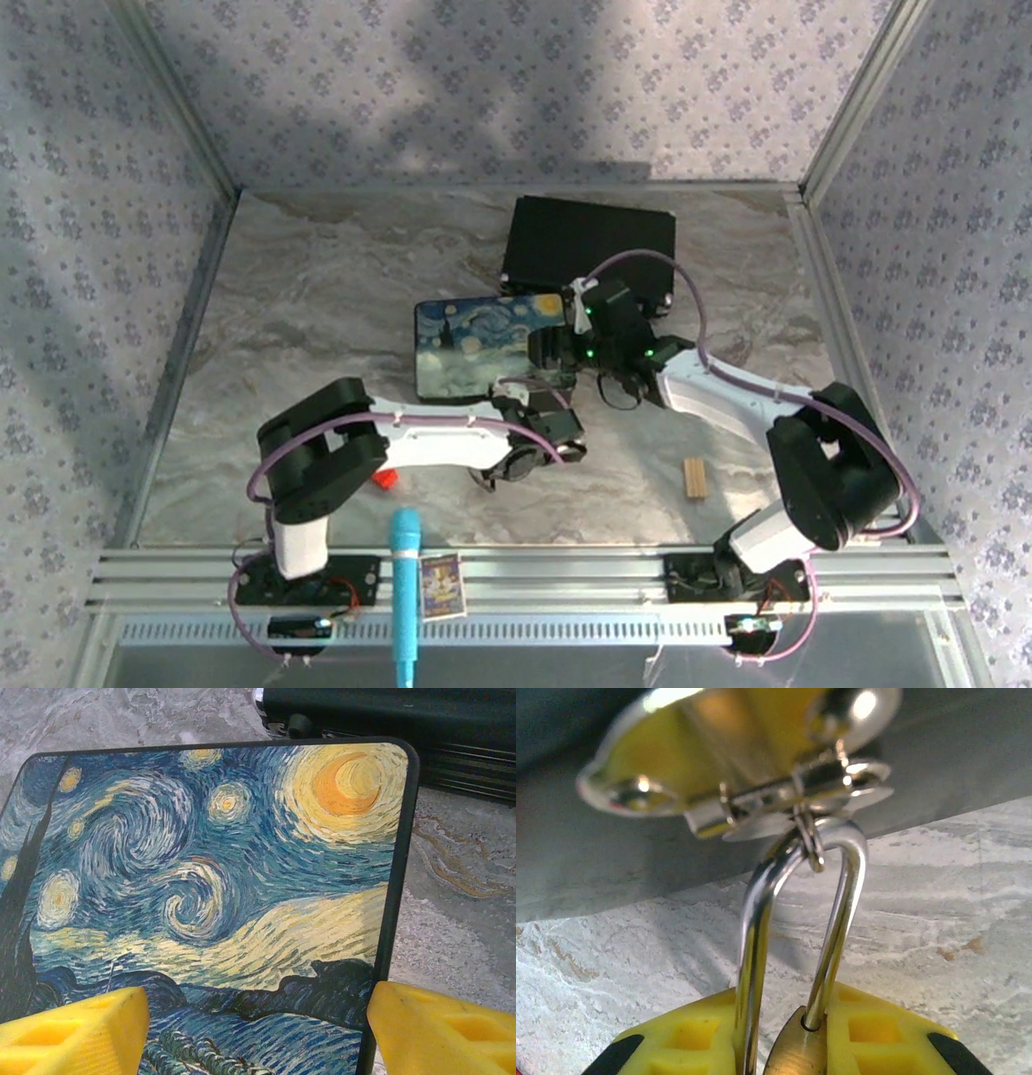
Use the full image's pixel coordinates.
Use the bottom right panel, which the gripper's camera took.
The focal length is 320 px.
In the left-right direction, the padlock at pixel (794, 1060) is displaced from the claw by 0.3 centimetres to the right.
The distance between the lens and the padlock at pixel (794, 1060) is 7.2 centimetres.
